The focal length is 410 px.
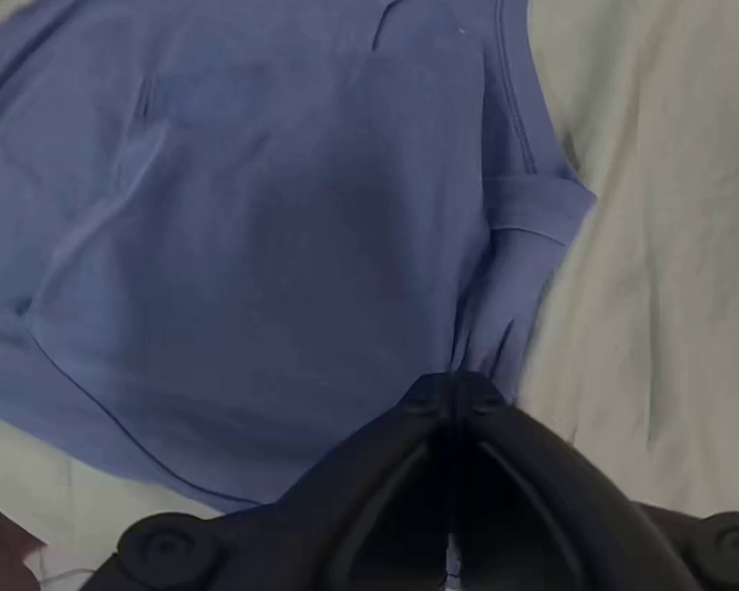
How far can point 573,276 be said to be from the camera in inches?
4.96

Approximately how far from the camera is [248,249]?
5.85 inches

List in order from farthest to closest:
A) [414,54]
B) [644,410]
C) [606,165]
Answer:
[414,54], [606,165], [644,410]

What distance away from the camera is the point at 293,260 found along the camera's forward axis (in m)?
0.14

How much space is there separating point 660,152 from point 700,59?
77 mm

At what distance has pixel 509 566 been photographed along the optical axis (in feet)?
0.25

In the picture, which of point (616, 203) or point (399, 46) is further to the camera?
point (399, 46)

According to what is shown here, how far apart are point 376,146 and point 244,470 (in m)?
0.13

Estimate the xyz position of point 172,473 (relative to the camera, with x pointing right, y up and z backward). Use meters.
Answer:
(-0.077, -0.071, -0.143)

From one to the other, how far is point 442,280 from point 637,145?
0.10 meters

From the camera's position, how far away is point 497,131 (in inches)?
5.61

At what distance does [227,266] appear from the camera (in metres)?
0.15

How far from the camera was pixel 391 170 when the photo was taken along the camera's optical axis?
0.14 meters

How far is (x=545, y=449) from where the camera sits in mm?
73

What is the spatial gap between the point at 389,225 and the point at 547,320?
0.06m

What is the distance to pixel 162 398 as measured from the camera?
5.72 inches

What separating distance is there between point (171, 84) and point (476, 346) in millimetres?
197

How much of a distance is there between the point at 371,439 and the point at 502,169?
10.5 centimetres

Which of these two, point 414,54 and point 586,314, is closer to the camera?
point 586,314

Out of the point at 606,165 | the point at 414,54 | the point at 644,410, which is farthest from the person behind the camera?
the point at 414,54

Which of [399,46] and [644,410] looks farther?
[399,46]

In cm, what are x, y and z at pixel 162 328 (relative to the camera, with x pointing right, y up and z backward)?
(-8.0, -1.5, -15.0)

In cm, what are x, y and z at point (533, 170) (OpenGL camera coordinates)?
(6.0, 4.5, -13.7)
